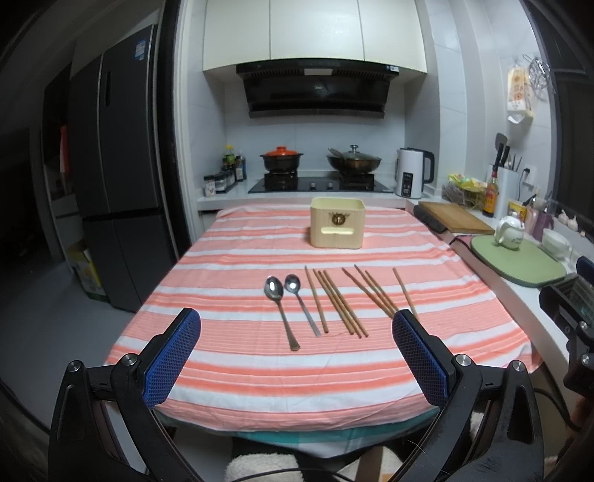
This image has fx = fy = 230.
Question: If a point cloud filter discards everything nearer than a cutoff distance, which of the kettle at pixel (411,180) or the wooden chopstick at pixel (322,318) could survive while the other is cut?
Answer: the kettle

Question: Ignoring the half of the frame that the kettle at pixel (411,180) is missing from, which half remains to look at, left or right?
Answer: right

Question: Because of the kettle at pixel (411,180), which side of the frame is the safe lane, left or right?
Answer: left

